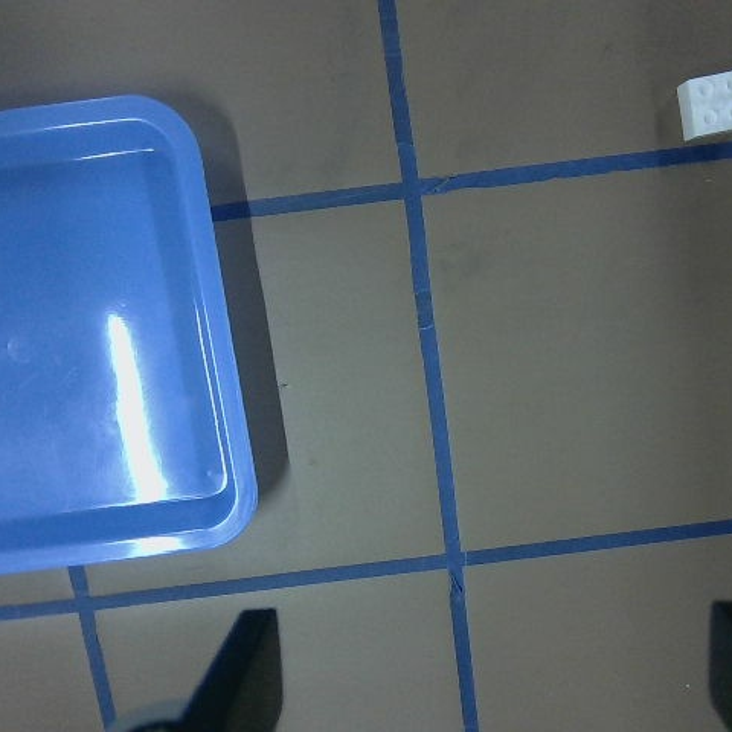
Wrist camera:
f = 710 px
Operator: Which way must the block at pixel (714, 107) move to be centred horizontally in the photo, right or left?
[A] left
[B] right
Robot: [A]
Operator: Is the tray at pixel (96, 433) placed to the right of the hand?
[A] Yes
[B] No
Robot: [B]
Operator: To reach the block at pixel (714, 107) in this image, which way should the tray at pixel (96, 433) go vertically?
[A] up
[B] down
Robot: [A]
